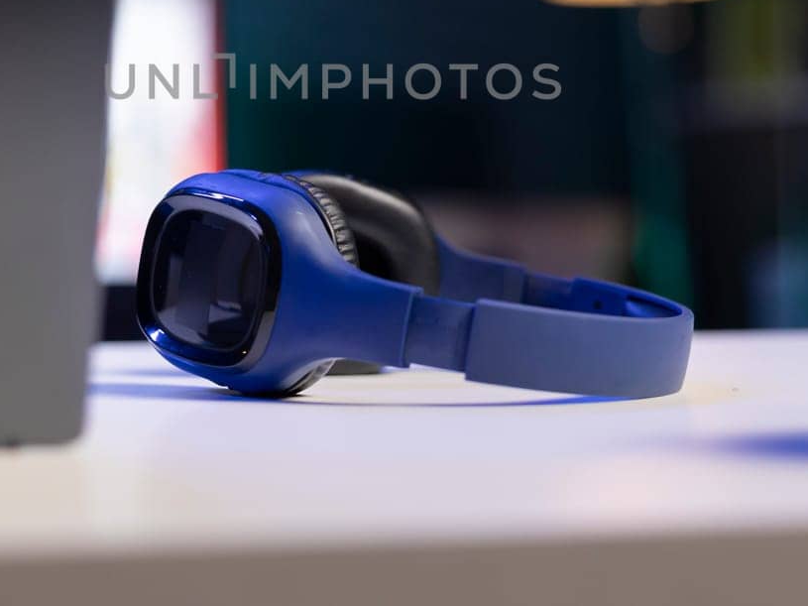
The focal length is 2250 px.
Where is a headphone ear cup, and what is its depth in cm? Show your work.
Pixel: (382, 229)
Endpoints: (301, 174), (437, 281)
Size in the image = √((437 − 301)² + (281 − 174)²) = 173 px
Actual size ≈ 6.0 cm
Depth = focal length × actual size ÷ size in the image = 2250 × 6.0 ÷ 173 = 78.0 cm
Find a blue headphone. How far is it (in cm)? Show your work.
Pixel: (379, 294)
Endpoints: (146, 256), (688, 346)
Size in the image = √((688 − 146)² + (346 − 256)²) = 549 px
Actual size ≈ 17.8 cm
Depth = focal length × actual size ÷ size in the image = 2250 × 17.8 ÷ 549 = 73.0 cm
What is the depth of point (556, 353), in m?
0.717
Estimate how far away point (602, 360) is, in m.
0.721
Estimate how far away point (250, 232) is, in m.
0.731
